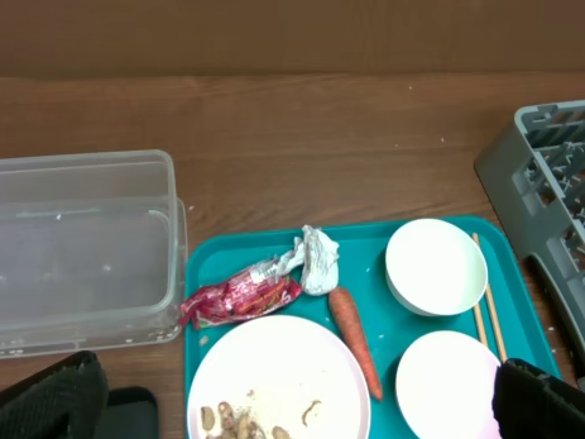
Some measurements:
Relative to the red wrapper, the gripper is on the right.
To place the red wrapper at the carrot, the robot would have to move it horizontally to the right in the image.
